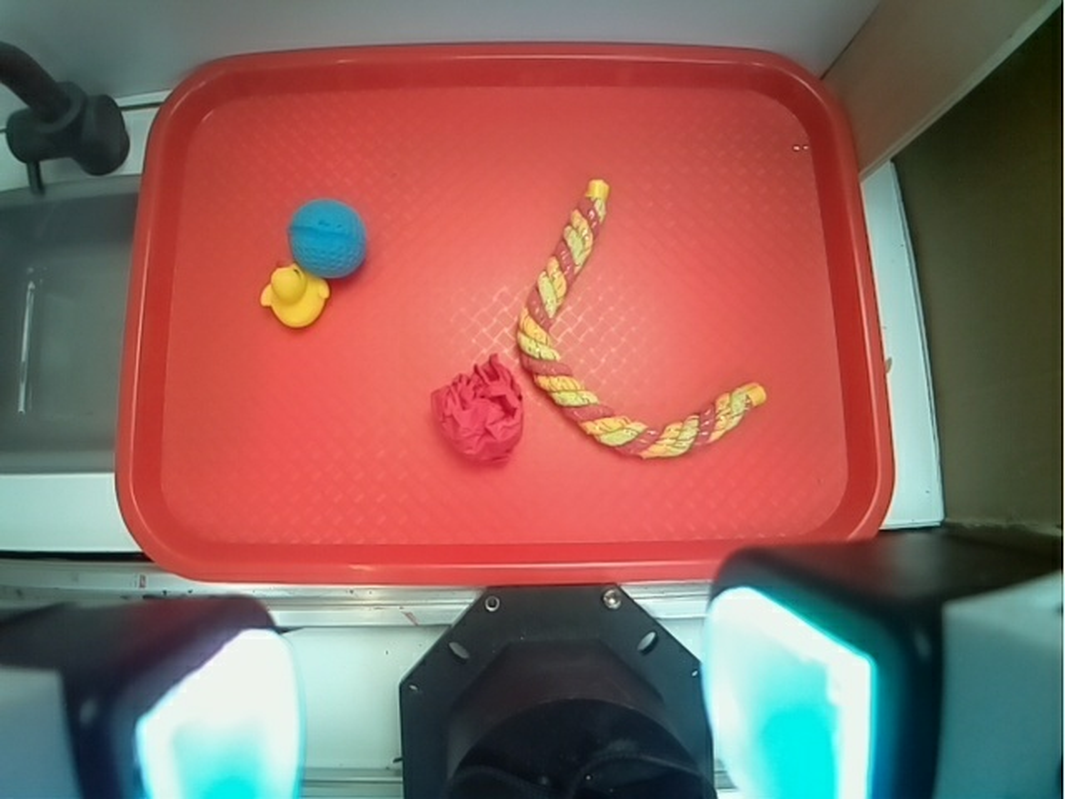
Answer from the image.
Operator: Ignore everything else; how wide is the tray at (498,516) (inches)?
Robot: 15.5
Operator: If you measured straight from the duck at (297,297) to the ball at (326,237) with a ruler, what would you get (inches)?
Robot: 1.4
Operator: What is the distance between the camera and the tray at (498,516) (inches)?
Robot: 10.9
